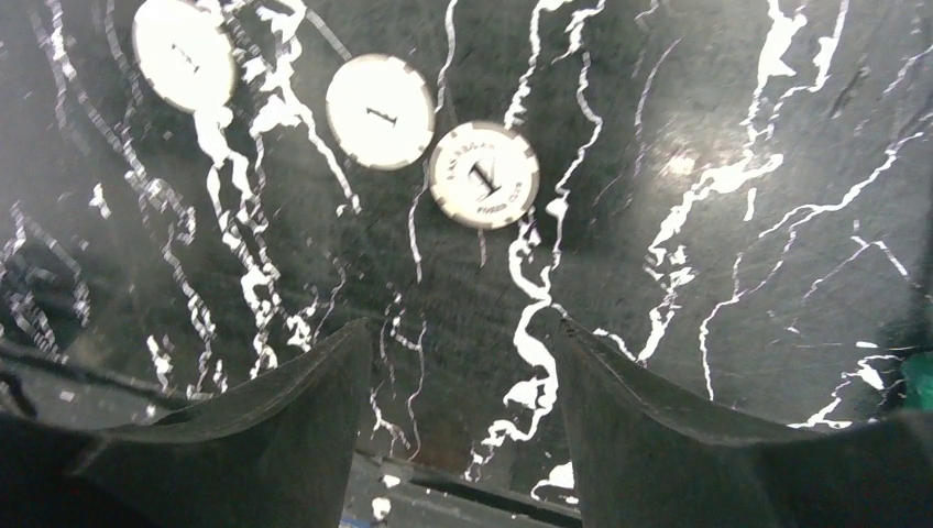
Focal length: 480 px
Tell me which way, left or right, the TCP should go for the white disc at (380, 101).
left
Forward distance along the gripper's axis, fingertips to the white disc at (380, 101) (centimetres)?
roughly 7.1 cm
